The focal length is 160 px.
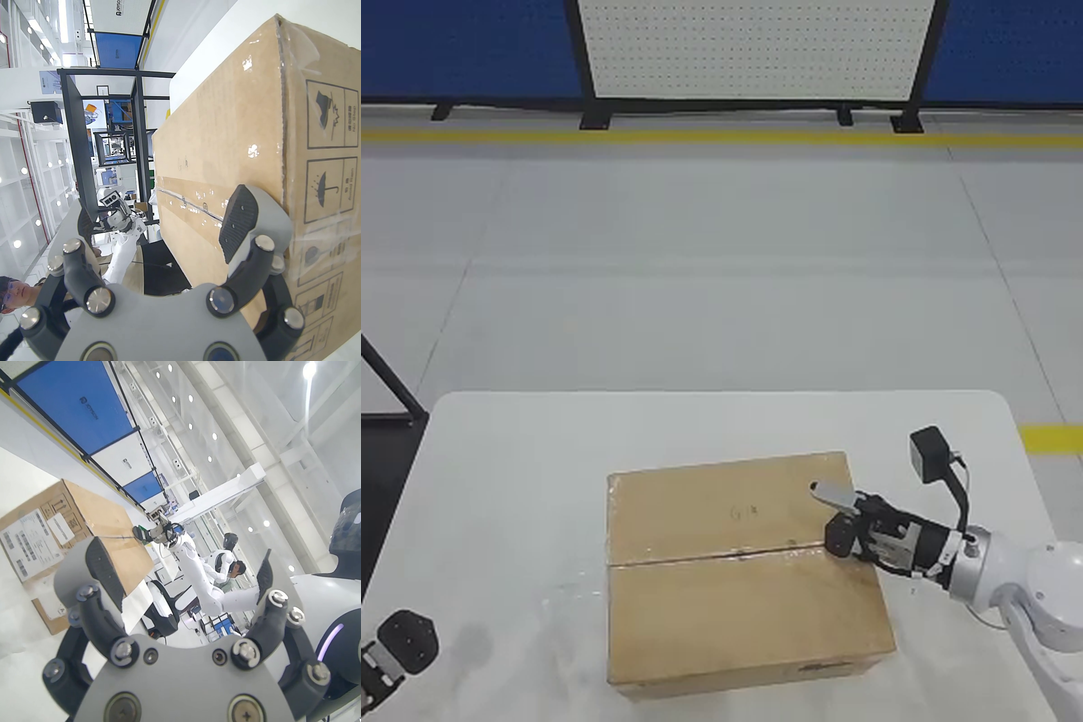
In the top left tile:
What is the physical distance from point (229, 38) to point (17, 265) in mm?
5282

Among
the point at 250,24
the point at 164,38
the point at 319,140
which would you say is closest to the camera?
the point at 319,140

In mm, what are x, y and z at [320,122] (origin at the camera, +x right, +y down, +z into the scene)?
(70, -28, 82)

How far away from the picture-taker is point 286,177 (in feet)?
0.268

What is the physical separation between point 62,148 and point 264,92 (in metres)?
6.169

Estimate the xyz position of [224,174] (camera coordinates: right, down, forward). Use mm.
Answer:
(33, -2, 129)

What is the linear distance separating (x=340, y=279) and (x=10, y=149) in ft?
18.084

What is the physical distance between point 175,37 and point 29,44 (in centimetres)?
380.2

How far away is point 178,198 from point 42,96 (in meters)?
3.782

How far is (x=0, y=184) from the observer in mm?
3181

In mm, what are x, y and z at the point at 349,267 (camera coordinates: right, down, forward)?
(115, 59, 109)

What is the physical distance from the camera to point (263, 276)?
64 millimetres

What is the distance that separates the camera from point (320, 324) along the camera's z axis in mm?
109

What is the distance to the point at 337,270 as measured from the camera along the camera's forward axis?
0.333 ft

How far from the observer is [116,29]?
2.662 meters

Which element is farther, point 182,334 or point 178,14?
point 178,14

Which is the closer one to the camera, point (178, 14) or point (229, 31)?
point (229, 31)

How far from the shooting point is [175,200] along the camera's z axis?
0.252m

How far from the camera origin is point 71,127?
0.713 m

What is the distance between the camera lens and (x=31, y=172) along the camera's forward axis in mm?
3906

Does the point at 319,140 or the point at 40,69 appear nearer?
the point at 319,140

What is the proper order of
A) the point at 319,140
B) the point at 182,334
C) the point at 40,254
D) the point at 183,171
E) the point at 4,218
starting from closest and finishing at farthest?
the point at 182,334, the point at 319,140, the point at 183,171, the point at 4,218, the point at 40,254

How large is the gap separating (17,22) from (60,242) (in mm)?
5555
